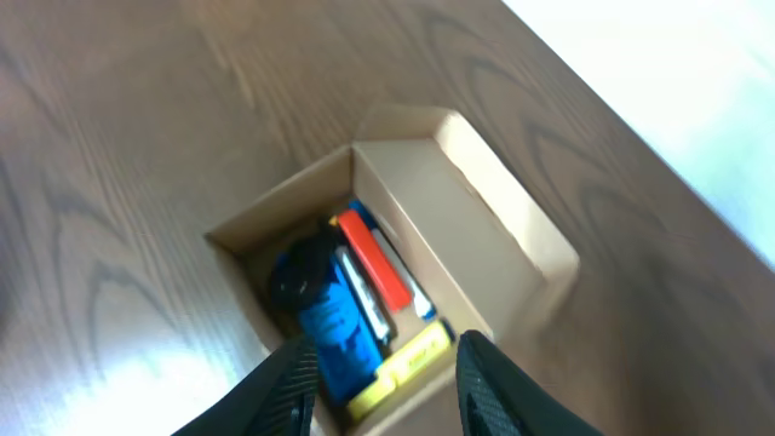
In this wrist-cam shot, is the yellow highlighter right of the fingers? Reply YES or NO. YES
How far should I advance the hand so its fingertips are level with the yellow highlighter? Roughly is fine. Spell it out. eight inches
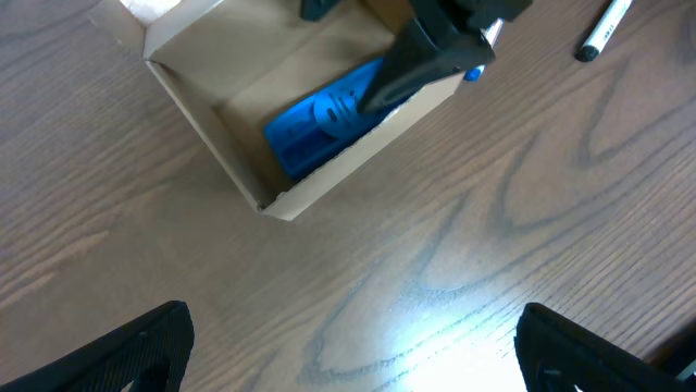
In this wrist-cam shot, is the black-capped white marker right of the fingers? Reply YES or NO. YES
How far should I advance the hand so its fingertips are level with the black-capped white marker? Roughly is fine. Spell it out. eleven inches
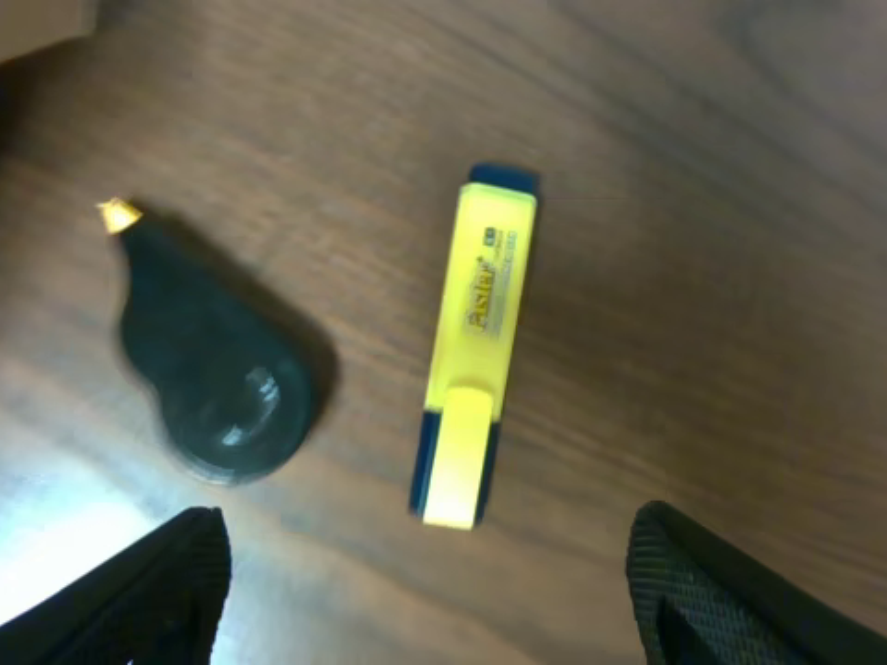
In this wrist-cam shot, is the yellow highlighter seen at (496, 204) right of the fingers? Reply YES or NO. YES
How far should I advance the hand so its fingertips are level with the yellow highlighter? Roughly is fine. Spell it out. five inches
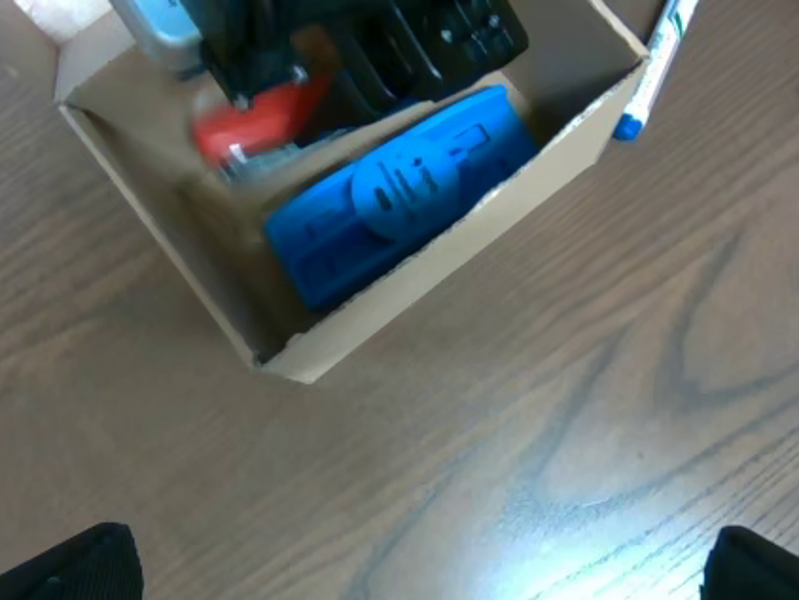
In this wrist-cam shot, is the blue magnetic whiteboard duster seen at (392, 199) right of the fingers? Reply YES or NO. NO
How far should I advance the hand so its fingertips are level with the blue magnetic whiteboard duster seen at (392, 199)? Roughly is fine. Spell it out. nine inches
